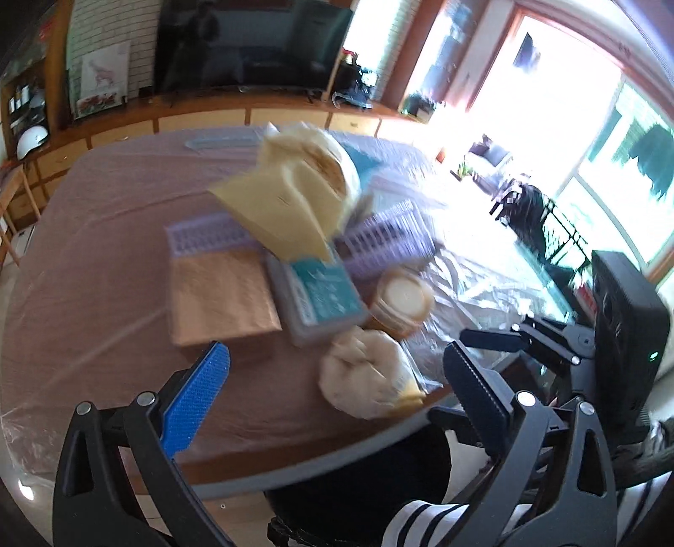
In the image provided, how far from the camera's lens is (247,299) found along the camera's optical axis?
0.13 metres

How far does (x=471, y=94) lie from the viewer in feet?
5.26

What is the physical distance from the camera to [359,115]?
1517 mm

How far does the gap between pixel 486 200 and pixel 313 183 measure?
8.413ft

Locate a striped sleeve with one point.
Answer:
(426,522)

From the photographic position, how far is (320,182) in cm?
13.9

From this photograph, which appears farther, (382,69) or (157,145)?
(382,69)

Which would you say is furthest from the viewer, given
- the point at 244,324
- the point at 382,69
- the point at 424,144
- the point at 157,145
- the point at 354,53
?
the point at 424,144

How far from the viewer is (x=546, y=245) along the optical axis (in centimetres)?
144.4

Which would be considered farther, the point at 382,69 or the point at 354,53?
the point at 382,69

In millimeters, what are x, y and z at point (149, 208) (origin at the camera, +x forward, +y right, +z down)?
(185, -166, -60)

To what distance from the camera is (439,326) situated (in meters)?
0.20

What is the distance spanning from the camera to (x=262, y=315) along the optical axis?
12.6 centimetres

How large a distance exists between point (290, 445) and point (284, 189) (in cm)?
13.5

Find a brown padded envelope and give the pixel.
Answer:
(219,299)

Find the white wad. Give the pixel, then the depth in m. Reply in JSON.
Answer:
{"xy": [362, 379], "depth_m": 0.112}

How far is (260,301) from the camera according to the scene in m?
0.13

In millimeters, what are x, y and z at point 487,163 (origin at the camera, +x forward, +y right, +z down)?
(2437, 1788, -1307)

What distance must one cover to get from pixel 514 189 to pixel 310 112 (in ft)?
4.54

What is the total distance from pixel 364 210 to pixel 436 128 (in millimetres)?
2253
